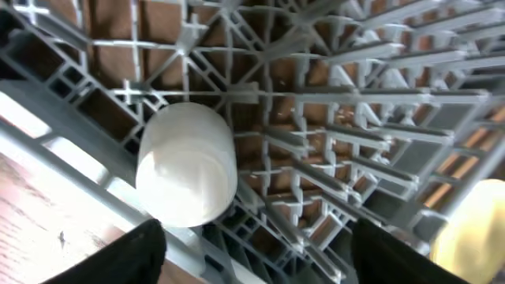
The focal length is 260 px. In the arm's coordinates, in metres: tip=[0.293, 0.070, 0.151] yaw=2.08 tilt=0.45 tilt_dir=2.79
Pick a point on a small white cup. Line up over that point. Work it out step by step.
Small white cup: pixel (187, 163)
Spot straight below the gripper: (216, 182)
Gap right in the picture ≈ -0.016 m
Gap up in the picture ≈ 0.012 m
Picture right, in the arm's axes = (cos(yaw), sin(yaw)) = (cos(2.08), sin(2.08)) = (-0.487, 0.873)
Picture up, in the arm's axes = (-sin(yaw), cos(yaw)) = (-0.873, -0.487)
Move = gap right × picture right + gap up × picture up = -0.016 × (-0.487, 0.873) + 0.012 × (-0.873, -0.487) = (-0.003, -0.020) m
New position = tip + move = (0.293, 0.070) + (-0.003, -0.020) = (0.290, 0.050) m
Length of the move = √((-0.003)² + (-0.020)²) = 0.02022 m
Lined up already (within 0.02 m)? 0.02022 ≥ 0.02, so no
